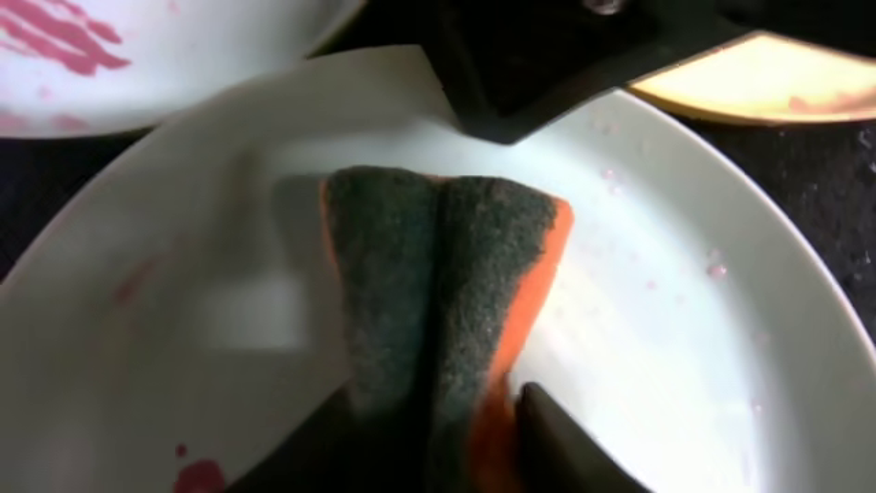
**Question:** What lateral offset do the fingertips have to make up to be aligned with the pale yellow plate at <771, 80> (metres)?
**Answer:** 0.09 to the right

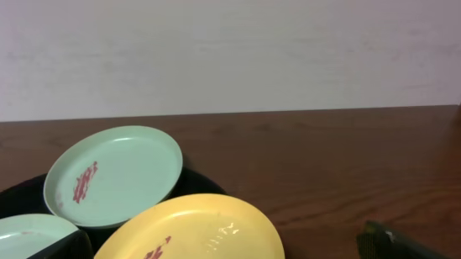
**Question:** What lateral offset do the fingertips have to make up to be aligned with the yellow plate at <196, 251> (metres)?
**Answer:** 0.02 to the left

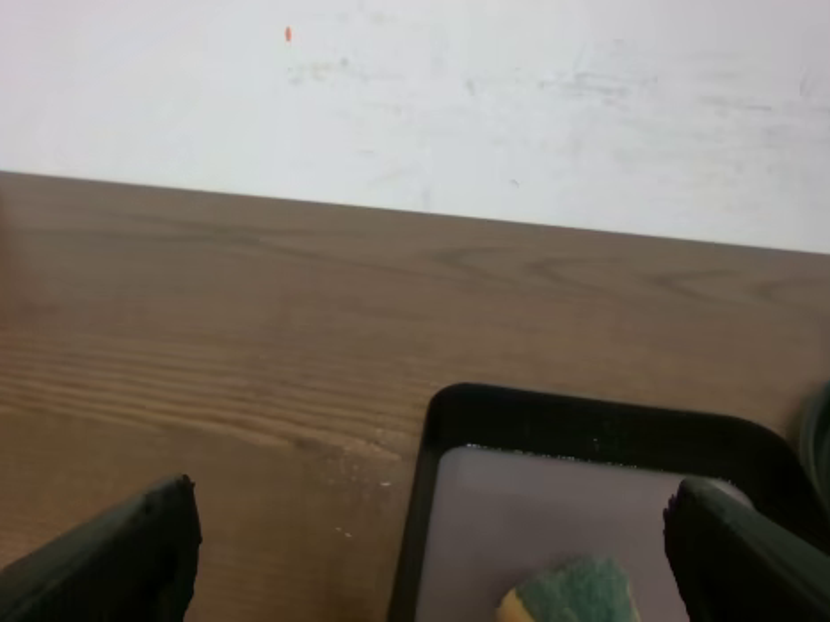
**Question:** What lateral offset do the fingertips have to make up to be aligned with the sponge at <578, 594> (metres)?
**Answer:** 0.06 to the right

